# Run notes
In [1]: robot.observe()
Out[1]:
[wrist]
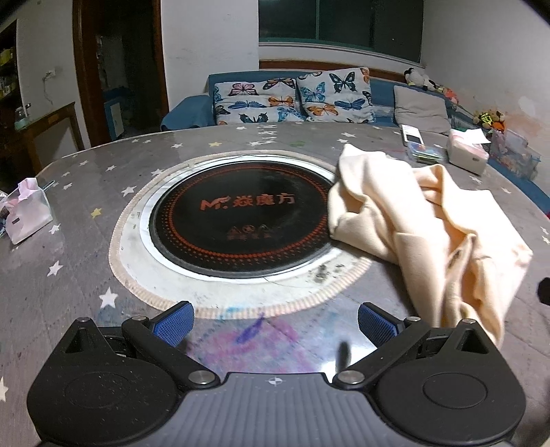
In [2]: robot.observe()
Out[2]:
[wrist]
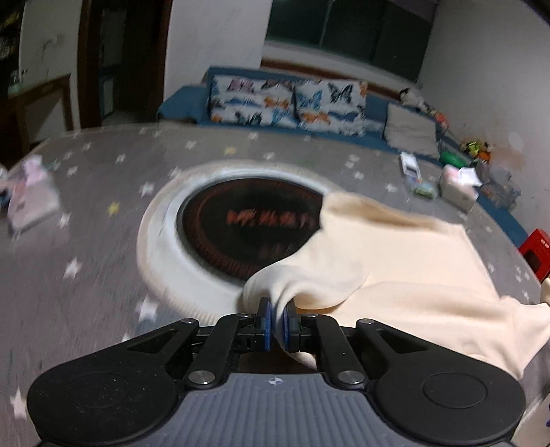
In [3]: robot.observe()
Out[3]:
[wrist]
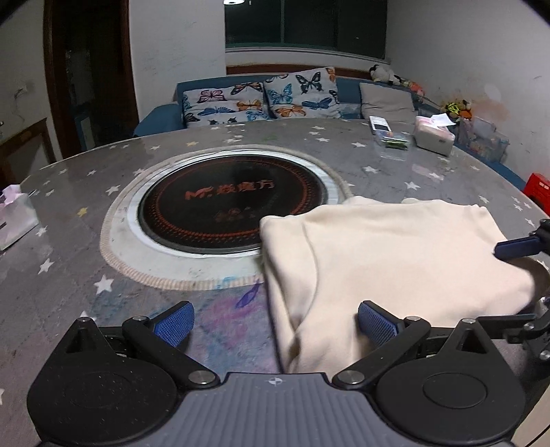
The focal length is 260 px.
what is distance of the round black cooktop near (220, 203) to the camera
around 29.4 cm
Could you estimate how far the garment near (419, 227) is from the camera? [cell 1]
around 19.7 cm
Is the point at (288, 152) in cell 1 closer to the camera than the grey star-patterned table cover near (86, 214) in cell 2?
no
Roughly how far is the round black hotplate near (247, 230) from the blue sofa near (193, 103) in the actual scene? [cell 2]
around 128.1 cm
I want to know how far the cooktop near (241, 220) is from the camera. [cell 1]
around 27.9 cm
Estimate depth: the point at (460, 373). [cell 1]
around 5.1 cm
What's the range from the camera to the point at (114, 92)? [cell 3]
around 257.3 cm
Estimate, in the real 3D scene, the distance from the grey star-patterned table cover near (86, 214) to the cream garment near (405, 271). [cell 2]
around 42.4 cm
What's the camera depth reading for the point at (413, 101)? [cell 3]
around 204.2 cm
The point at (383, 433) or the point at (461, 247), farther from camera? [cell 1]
the point at (461, 247)
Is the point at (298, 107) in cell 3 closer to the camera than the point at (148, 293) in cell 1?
no
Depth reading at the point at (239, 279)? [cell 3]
around 20.0 cm
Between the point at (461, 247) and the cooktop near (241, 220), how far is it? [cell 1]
around 22.2 cm
